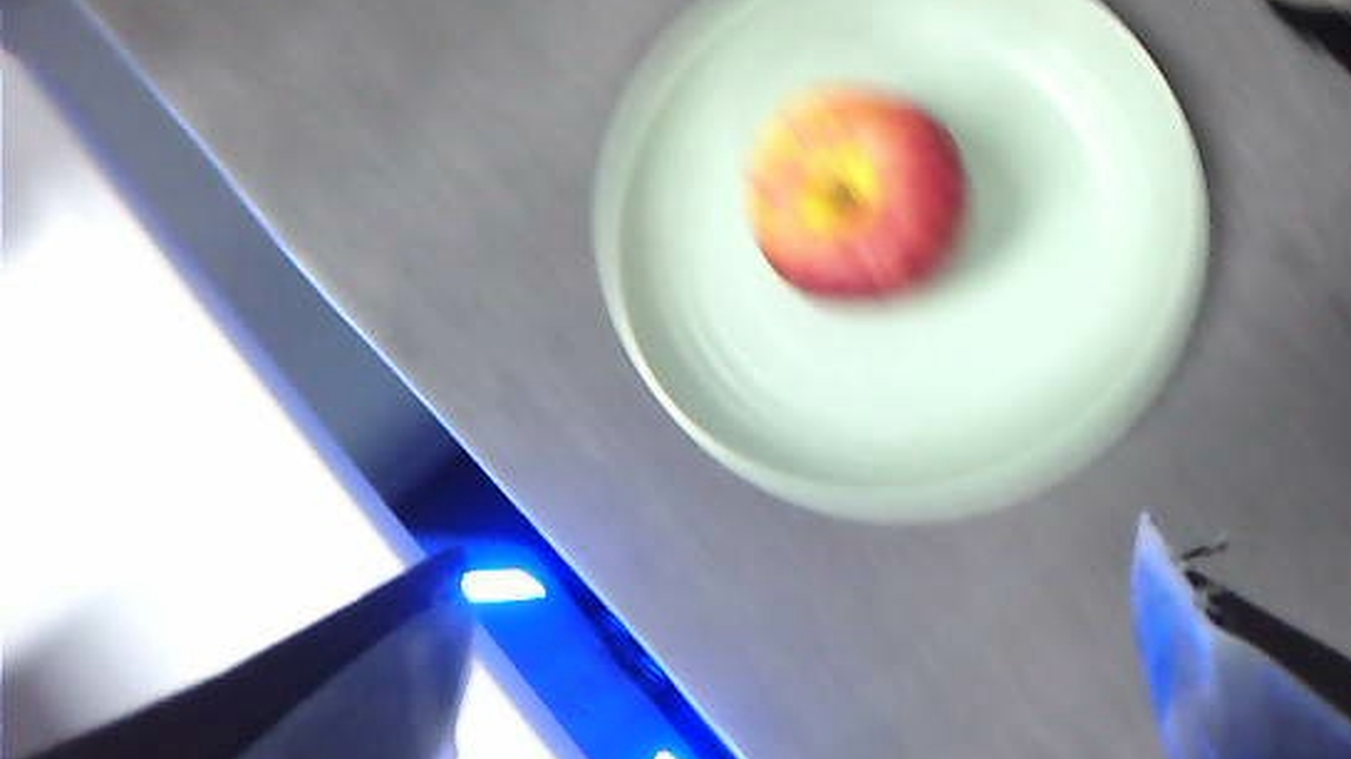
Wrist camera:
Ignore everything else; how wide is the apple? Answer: 6.5 cm.
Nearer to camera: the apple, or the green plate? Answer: The apple.
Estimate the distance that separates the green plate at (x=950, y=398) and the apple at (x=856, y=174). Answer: 9.4 cm.
